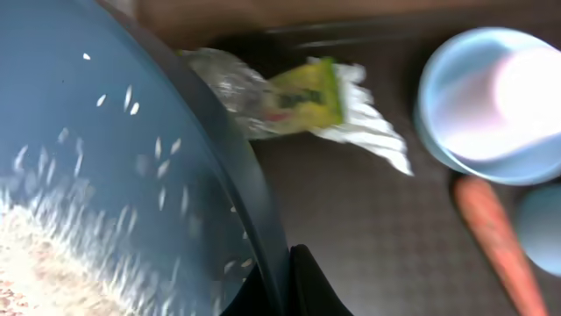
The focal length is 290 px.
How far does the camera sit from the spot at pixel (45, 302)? The spot at pixel (45, 302) sits 15 centimeters from the camera.
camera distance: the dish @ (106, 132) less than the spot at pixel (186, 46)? Yes.
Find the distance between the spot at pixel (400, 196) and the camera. Seen from the camera, the spot at pixel (400, 196) lies at a depth of 25 centimeters.
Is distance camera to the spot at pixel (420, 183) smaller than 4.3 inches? No.
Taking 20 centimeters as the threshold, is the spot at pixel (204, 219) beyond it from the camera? No.
